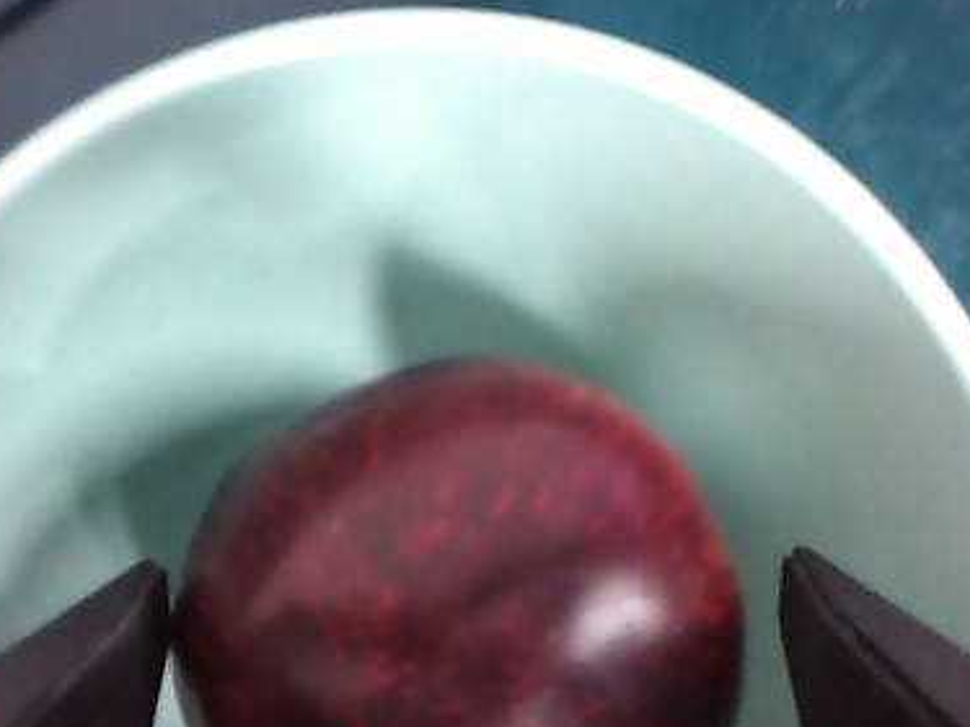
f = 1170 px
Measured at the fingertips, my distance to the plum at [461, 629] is 0.03 metres.
